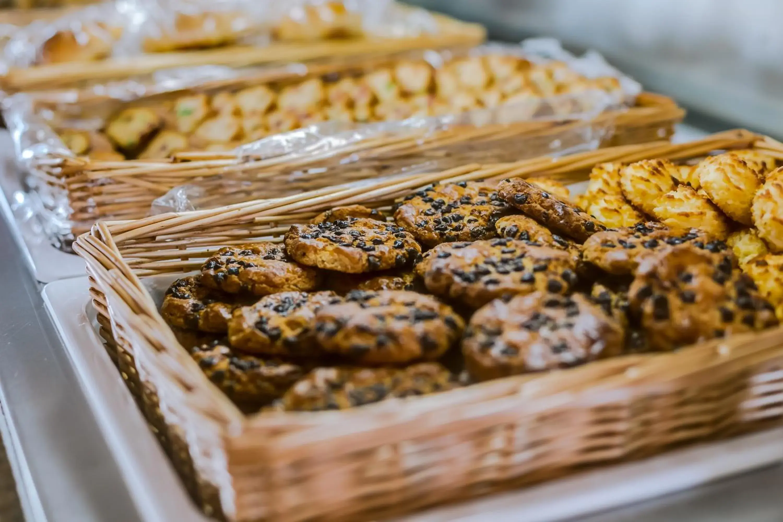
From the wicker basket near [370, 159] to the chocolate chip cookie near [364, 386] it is 22.6 cm.
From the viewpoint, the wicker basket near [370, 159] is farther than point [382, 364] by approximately 18.6 cm.
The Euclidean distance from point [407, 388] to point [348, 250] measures 8.9 cm.
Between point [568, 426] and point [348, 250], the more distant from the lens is point [348, 250].
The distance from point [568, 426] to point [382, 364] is 8.1 cm.
